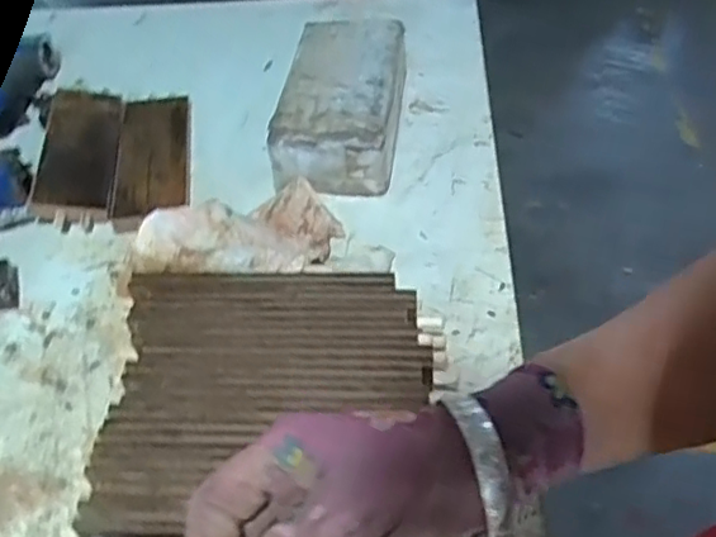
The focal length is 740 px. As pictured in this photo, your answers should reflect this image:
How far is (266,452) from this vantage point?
286mm

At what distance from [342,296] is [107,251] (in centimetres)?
25.3

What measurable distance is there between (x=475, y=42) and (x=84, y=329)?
0.549m

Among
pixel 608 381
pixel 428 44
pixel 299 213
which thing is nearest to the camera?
pixel 608 381

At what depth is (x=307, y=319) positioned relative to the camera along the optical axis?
18.76 inches

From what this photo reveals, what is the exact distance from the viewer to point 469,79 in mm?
819

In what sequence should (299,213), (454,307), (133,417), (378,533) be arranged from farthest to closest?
(299,213) → (454,307) → (133,417) → (378,533)

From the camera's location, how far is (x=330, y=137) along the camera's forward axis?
0.621 metres

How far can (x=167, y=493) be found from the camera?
40.0 centimetres

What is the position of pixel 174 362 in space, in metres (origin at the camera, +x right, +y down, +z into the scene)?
(-0.115, 0.059, 0.460)

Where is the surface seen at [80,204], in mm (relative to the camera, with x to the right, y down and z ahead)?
(-246, -57, 653)

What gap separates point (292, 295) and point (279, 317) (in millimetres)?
20

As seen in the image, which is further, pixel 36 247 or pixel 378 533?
pixel 36 247

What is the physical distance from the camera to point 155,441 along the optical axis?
0.421 m

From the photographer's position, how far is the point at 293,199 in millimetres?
630

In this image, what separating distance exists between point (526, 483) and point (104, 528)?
0.231 m

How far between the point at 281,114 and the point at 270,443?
1.365 ft

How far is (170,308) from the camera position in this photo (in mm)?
494

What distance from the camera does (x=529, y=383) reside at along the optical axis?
0.985 feet

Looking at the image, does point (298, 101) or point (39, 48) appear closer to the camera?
point (298, 101)

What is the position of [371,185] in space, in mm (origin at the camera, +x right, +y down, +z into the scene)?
(12, -73, 643)

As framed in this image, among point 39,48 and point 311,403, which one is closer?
point 311,403

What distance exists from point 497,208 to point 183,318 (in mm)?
291
